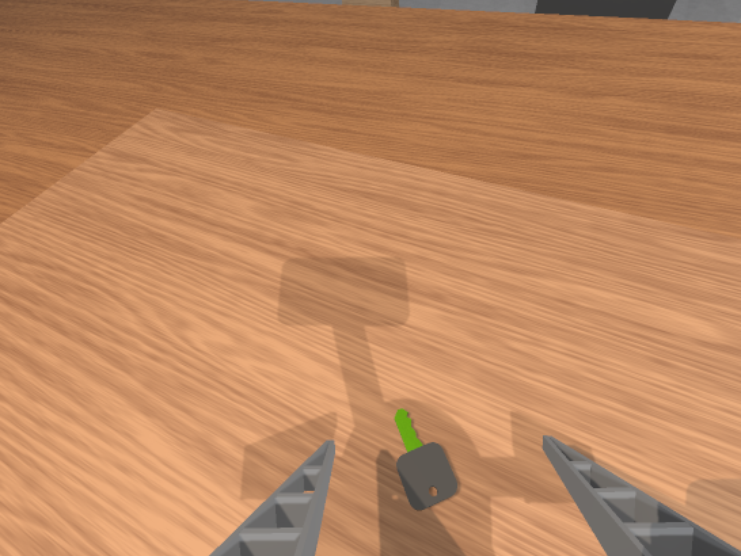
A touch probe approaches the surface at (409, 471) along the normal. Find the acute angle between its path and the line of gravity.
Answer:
Roughly 0°
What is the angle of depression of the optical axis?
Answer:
Roughly 55°
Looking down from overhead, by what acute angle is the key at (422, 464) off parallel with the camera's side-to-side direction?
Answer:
Roughly 70°
